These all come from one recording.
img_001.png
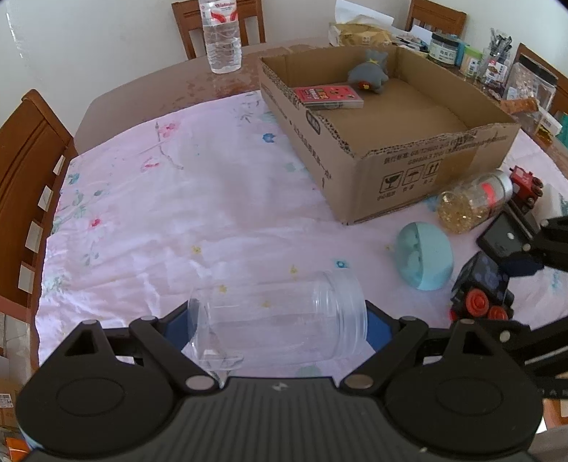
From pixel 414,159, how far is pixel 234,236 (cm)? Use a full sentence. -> As the crow flies, pixel 414,159 to pixel 234,236 is 15.3 centimetres.
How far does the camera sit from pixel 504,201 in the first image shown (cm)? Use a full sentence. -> From where the picture was taken, pixel 504,201 in the first image shown is about 19.8 centimetres away.
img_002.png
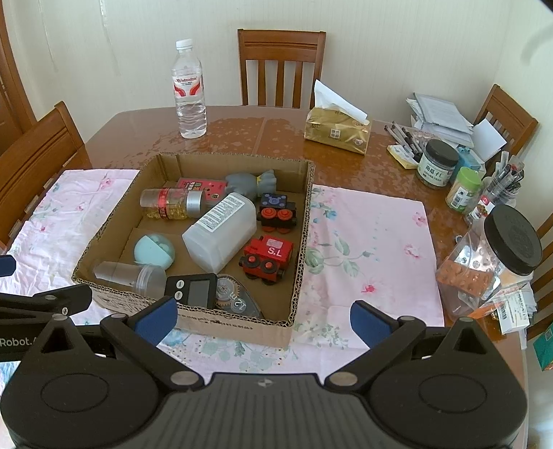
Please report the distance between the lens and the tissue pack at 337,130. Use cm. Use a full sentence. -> The tissue pack at 337,130 sits 50.0 centimetres from the camera.
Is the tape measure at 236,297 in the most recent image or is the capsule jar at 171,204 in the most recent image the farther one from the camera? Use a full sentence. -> As for the tape measure at 236,297 in the most recent image and the capsule jar at 171,204 in the most recent image, the farther away is the capsule jar.
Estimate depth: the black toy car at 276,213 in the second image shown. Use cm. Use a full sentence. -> Relative to the camera, the black toy car at 276,213 in the second image shown sits at a depth of 35.1 centimetres.
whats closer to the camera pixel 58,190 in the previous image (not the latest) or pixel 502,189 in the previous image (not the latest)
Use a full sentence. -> For pixel 58,190 in the previous image (not the latest) versus pixel 502,189 in the previous image (not the latest), closer to the camera is pixel 502,189 in the previous image (not the latest).
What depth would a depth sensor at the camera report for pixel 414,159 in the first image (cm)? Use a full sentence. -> In camera coordinates, pixel 414,159 in the first image has a depth of 18.1 centimetres.
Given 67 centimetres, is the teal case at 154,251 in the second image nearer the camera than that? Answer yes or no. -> Yes
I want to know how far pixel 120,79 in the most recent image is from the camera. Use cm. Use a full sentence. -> Pixel 120,79 in the most recent image appears at a camera distance of 116.5 centimetres.
